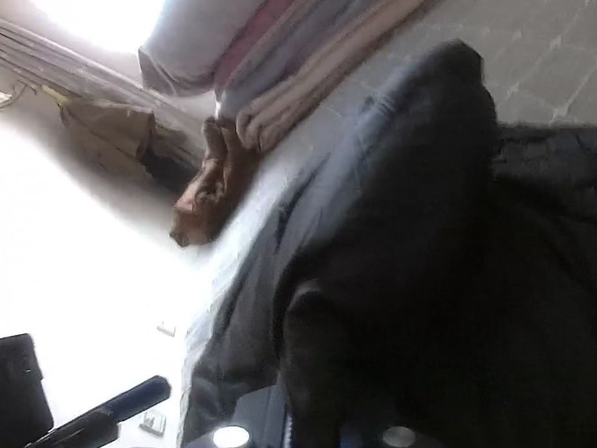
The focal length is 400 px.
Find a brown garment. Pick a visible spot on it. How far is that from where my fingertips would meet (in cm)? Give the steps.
Where the fingertips would meet: pixel (320, 375), depth ≈ 12.9 cm
Brown garment: pixel (222, 179), depth ≈ 95.2 cm
Forward = object depth - fingertip depth = 95.2 - 12.9 = 82.3 cm
Right of the fingertips ≈ -23.5 cm
Down from the fingertips ≈ -25.1 cm
Total distance = sqrt(forward^2 + right^2 + down^2) = sqrt(82.3^2 + (-23.5)^2 + (-25.1)^2) = 89.2 cm
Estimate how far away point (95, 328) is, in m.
1.347
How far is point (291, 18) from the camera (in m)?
0.710
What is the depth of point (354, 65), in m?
0.747
